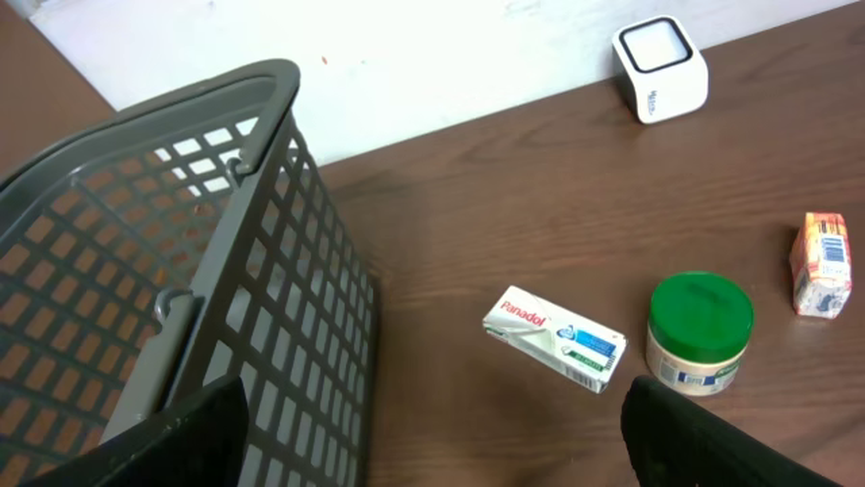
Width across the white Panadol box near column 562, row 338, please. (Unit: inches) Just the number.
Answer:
2.0
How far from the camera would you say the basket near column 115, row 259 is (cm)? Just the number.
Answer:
43.5
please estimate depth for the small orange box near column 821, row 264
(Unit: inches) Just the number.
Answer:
13.3
